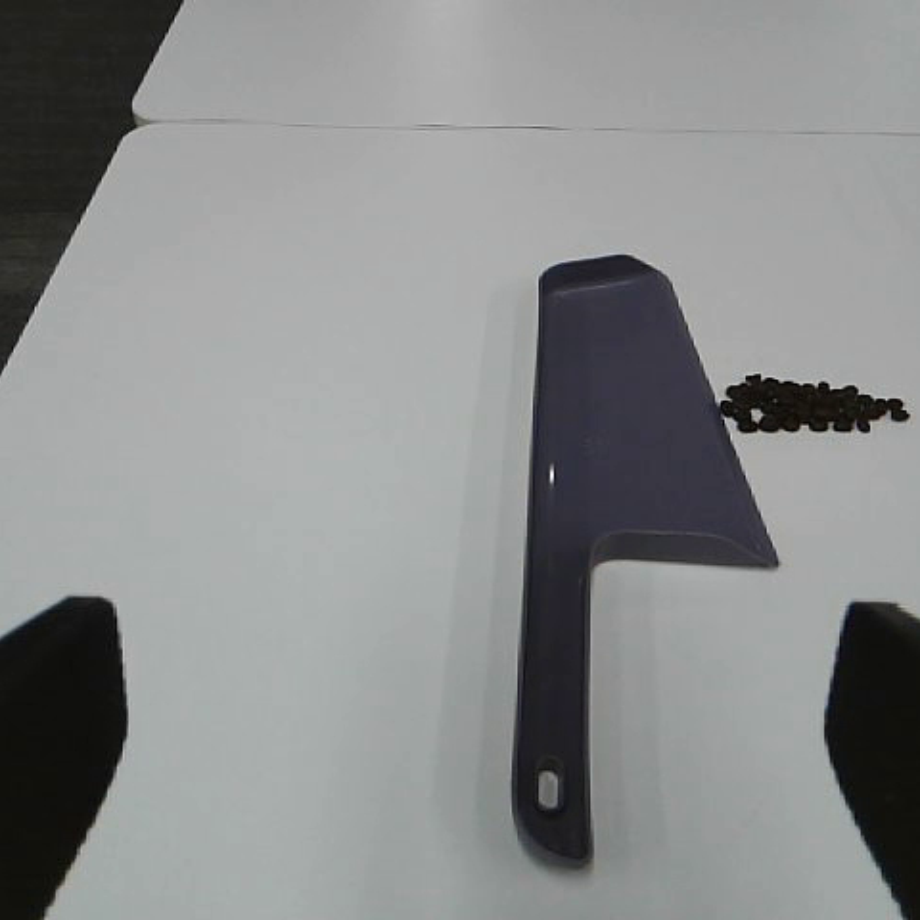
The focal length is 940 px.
Filling the blank in 'the dustpan seen at x=631, y=441 is to the ___ of the coffee bean seen at x=813, y=403', which word makes it true, right or left? Left
If this photo were mirrored horizontally, which would appear on the left, the coffee bean seen at x=813, y=403 or the dustpan seen at x=631, y=441? The coffee bean
